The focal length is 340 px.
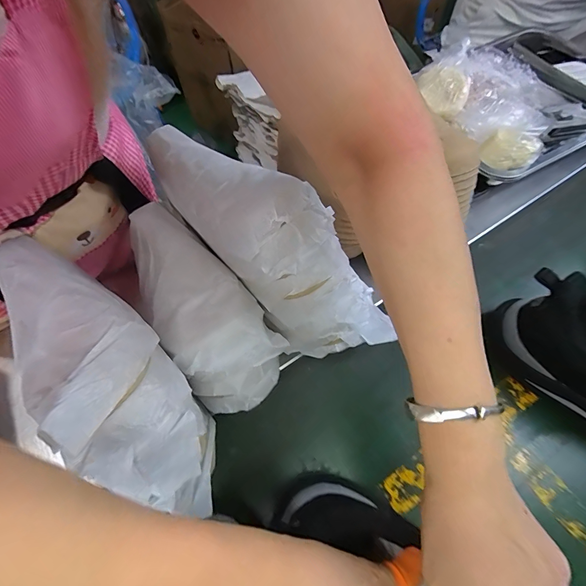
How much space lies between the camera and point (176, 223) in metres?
0.369

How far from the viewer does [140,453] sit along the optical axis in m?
0.256

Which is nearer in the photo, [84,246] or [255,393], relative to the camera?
[255,393]

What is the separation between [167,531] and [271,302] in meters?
0.194

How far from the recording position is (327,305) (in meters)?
0.310

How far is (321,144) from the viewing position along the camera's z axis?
19.8 centimetres

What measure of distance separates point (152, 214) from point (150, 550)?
300 mm

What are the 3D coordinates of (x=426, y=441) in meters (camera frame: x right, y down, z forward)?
(0.081, 0.090, 0.212)

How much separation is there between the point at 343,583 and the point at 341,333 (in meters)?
0.185

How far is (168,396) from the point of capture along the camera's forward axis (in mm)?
261

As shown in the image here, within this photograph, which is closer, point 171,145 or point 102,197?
point 171,145

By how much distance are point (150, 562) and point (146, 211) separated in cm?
31.0

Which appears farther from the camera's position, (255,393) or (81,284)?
(255,393)

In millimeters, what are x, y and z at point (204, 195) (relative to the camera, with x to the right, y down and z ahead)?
(-78, -88, 301)

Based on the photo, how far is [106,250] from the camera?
1.421ft

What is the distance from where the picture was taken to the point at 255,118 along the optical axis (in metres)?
0.692

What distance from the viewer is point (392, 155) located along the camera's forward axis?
18.5 centimetres

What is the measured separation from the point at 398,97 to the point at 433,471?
21.7 centimetres

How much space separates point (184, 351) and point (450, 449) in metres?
0.221

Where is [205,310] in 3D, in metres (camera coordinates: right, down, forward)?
(-0.080, 0.015, 0.313)

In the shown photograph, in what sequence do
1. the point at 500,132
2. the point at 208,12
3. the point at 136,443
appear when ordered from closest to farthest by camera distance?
the point at 208,12 → the point at 136,443 → the point at 500,132

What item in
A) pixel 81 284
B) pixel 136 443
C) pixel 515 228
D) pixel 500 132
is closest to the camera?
pixel 136 443

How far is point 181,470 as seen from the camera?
0.926ft
